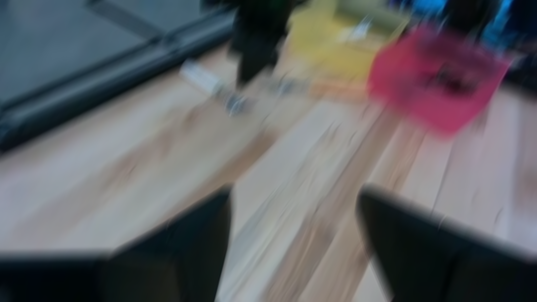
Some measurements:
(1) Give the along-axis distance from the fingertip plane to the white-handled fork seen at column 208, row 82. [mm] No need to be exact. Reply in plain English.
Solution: It's 361 mm.
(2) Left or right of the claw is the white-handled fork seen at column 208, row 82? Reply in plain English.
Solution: Left.
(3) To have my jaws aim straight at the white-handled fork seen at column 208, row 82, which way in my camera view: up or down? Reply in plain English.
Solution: Go up to aim at the white-handled fork seen at column 208, row 82.
